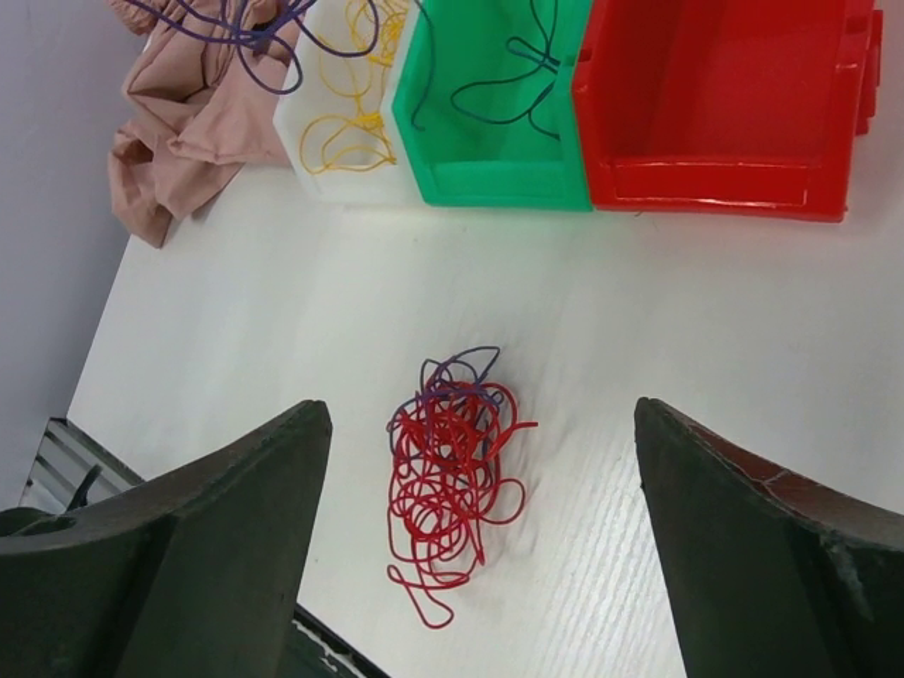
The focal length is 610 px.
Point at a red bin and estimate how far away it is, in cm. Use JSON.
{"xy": [726, 85], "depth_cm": 33.1}
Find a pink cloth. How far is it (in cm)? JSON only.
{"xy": [198, 130], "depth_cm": 56.7}
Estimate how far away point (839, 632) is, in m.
0.063
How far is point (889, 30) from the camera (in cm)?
29.2
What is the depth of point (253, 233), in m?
0.552
